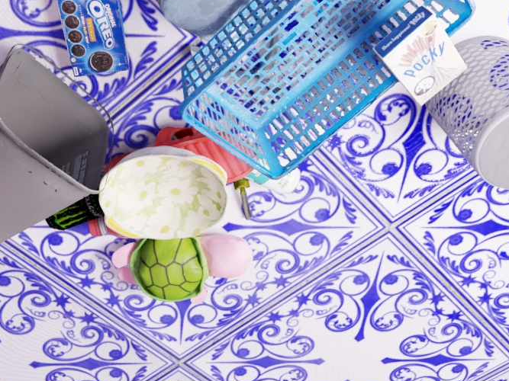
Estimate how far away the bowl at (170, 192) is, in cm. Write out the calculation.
Edge pixels: (98, 194), (227, 194)
True size across the line of sight ~ 19.0 cm
Size in the image = 227 - 98 = 129 px
Focal length ~ 700 px
Depth = focal length * true size / size in the image = 700 * 19.0 / 129 = 103.1 cm
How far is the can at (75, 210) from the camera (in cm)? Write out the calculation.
Edge pixels: (49, 226), (99, 201)
True size across the line of sight ~ 8.8 cm
Size in the image = sqrt((99 - 49)**2 + (226 - 201)**2) = 56 px
Depth = focal length * true size / size in the image = 700 * 8.8 / 56 = 110.0 cm
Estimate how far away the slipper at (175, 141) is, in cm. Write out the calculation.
Edge pixels: (114, 157), (252, 172)
True size across the line of sight ~ 21.4 cm
Size in the image = sqrt((252 - 114)**2 + (172 - 157)**2) = 139 px
Depth = focal length * true size / size in the image = 700 * 21.4 / 139 = 107.8 cm
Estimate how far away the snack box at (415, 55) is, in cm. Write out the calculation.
Edge pixels: (399, 24), (449, 84)
True size across the line of sight ~ 10.2 cm
Size in the image = sqrt((449 - 399)**2 + (84 - 24)**2) = 78 px
Depth = focal length * true size / size in the image = 700 * 10.2 / 78 = 91.5 cm
